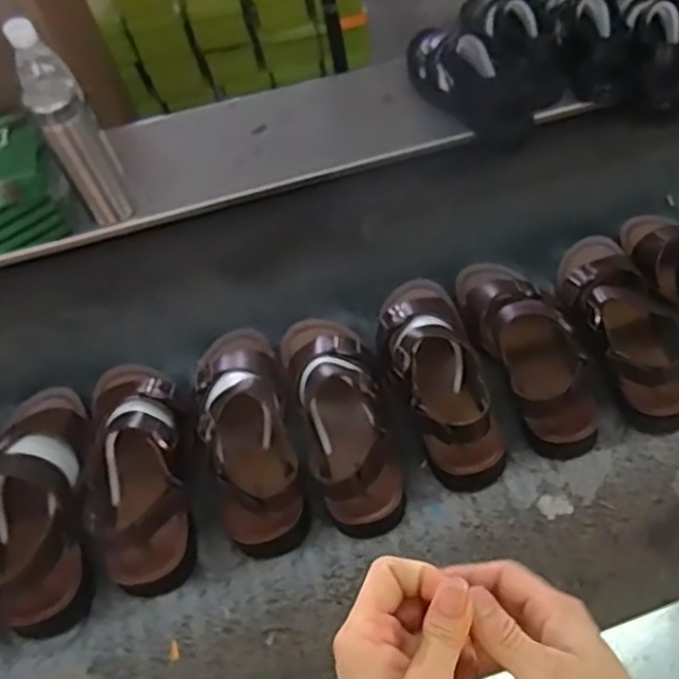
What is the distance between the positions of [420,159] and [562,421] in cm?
49.2

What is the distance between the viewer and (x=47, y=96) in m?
0.978

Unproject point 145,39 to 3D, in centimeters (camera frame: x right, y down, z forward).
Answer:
(-46.4, -74.0, 203.3)

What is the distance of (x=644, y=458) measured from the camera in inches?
29.68

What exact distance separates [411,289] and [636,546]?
0.419 meters

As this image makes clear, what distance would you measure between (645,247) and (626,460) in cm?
28.5

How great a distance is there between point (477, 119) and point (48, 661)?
90.0 centimetres

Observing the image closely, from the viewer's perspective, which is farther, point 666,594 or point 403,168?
point 403,168

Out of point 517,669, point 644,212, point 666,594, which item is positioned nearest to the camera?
point 517,669

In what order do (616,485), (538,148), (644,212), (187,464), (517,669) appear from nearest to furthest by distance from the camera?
(517,669)
(616,485)
(187,464)
(644,212)
(538,148)

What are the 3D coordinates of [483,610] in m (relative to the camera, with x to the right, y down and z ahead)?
(0.067, 0.126, 0.314)

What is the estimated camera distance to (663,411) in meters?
0.755

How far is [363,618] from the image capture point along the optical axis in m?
0.308

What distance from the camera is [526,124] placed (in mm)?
1079

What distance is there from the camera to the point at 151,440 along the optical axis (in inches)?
30.38

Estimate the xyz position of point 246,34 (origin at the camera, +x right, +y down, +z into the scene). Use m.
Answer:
(-0.221, -0.783, 2.067)

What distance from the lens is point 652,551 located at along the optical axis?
67.9 centimetres

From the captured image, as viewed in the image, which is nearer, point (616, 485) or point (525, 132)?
point (616, 485)

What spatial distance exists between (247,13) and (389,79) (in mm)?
1006

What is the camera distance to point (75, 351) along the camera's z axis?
98.5 centimetres

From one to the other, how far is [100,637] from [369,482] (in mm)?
316

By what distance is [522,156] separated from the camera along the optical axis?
1062 mm

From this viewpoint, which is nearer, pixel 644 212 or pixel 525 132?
pixel 644 212
